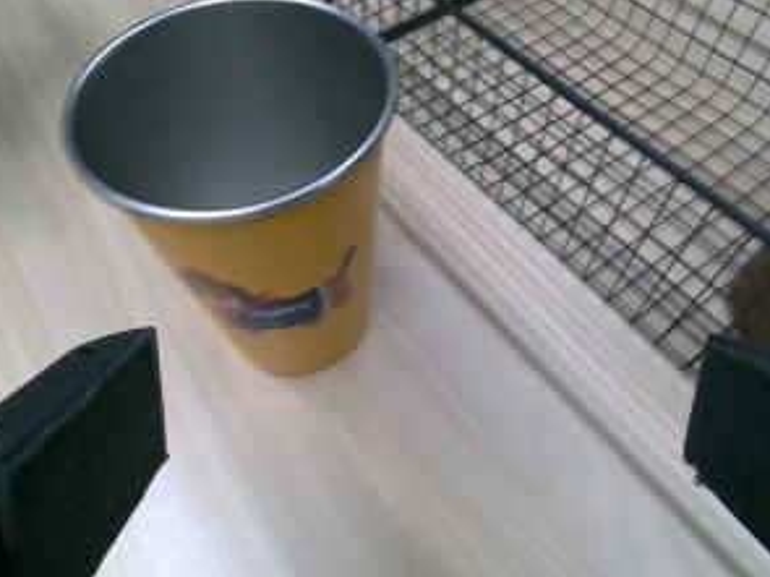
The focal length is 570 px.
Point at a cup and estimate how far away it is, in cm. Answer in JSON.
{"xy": [231, 105], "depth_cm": 18.8}
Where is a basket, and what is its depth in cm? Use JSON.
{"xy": [643, 116], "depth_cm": 28.8}
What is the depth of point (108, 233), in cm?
26.8
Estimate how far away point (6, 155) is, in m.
0.30
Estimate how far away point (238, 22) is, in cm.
16.9
